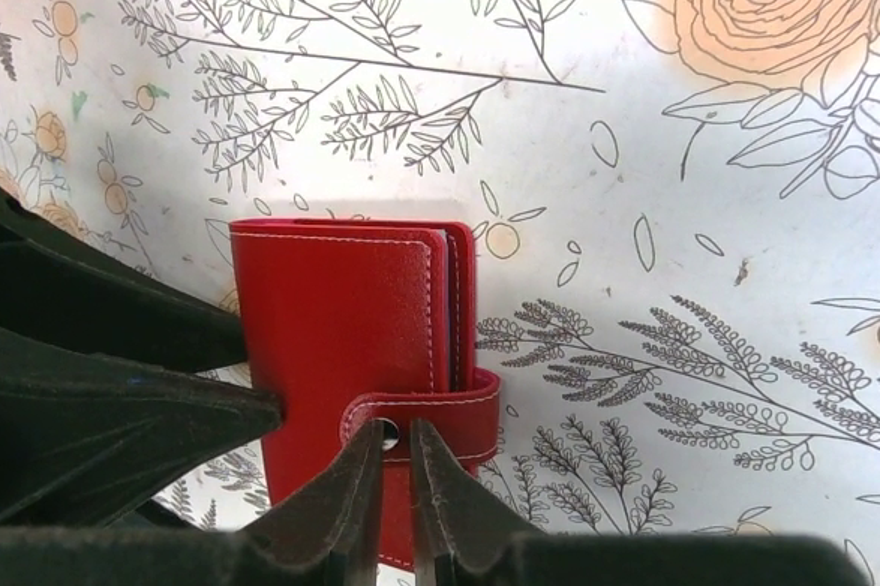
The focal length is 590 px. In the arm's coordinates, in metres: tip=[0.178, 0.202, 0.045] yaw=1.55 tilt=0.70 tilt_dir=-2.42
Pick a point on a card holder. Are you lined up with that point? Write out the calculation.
Card holder: at (359, 316)
Spot straight below the gripper: (408, 423)
Offset right in the picture ≈ -0.019 m
Offset up in the picture ≈ 0.024 m
Picture right, in the arm's axes = (cos(yaw), sin(yaw)) = (cos(1.55), sin(1.55)) = (0.021, 1.000)
Picture up, in the arm's axes = (-sin(yaw), cos(yaw)) = (-1.000, 0.021)
Move = offset right * picture right + offset up * picture up = -0.019 * (0.021, 1.000) + 0.024 * (-1.000, 0.021) = (-0.024, -0.018) m
Target = tip + move = (0.178, 0.202) + (-0.024, -0.018) = (0.154, 0.184) m
Distance to move = sqrt((-0.024)^2 + (-0.018)^2) = 0.030 m
Lined up (within 0.02 m)? 0.030 >= 0.02, so no
